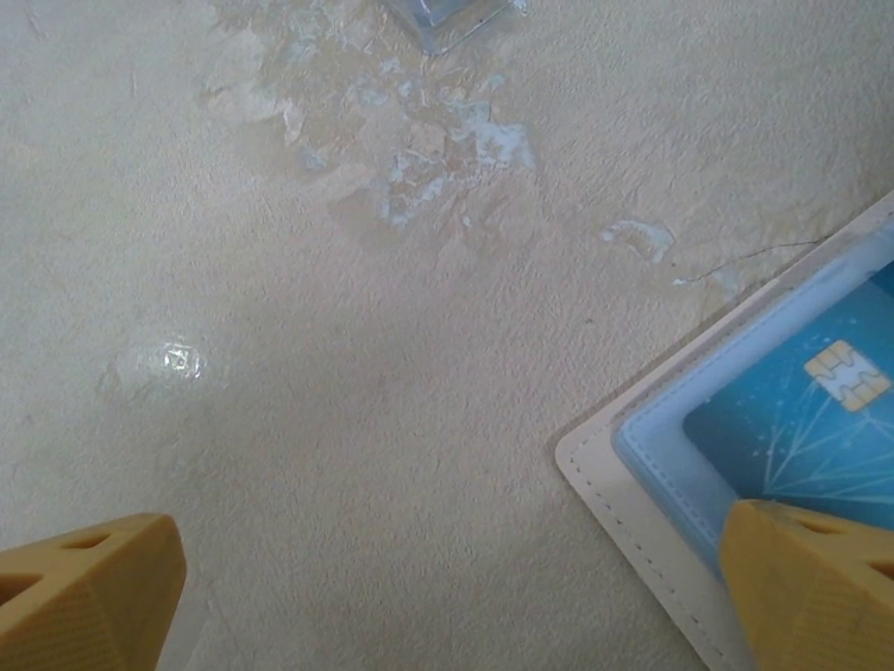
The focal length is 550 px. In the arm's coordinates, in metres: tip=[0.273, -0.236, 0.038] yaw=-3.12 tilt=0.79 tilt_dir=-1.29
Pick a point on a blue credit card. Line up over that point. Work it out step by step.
Blue credit card: at (796, 432)
Going straight down, the gripper lands at: (473, 525)
Offset right in the picture ≈ 0.061 m
Offset up in the picture ≈ 0.017 m
Picture right, in the arm's axes = (cos(yaw), sin(yaw)) = (cos(-3.12), sin(-3.12)) = (-1.000, -0.022)
Picture up, in the arm's axes = (-sin(yaw), cos(yaw)) = (0.022, -1.000)
Move = offset right * picture right + offset up * picture up = 0.061 * (-1.000, -0.022) + 0.017 * (0.022, -1.000) = (-0.061, -0.018) m
New position = tip + move = (0.273, -0.236) + (-0.061, -0.018) = (0.212, -0.254) m
Length of the move = sqrt((-0.061)^2 + (-0.018)^2) = 0.064 m
Lined up before moving (within 0.02 m)? 0.064 >= 0.02, so no
